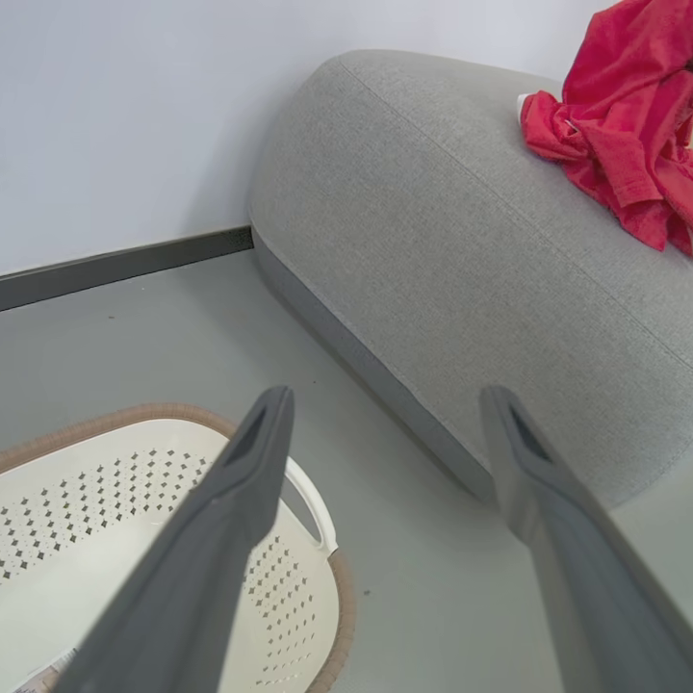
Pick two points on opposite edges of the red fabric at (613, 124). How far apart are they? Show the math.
Real size ~ 14.9 cm
Opposite edges: (520, 122), (691, 127)
Size in pixels = sqrt((691 - 520)**2 + (127 - 122)**2) = 171 px
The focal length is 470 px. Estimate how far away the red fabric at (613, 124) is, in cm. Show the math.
Depth = focal length * real size / size in pixels = 470 * 14.9 / 171 = 41.0 cm
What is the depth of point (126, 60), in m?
0.385
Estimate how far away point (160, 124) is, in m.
0.454
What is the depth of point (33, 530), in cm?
31.5
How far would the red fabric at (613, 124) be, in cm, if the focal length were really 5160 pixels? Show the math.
Depth = focal length * real size / size in pixels = 5160 * 14.9 / 171 = 449.6 cm
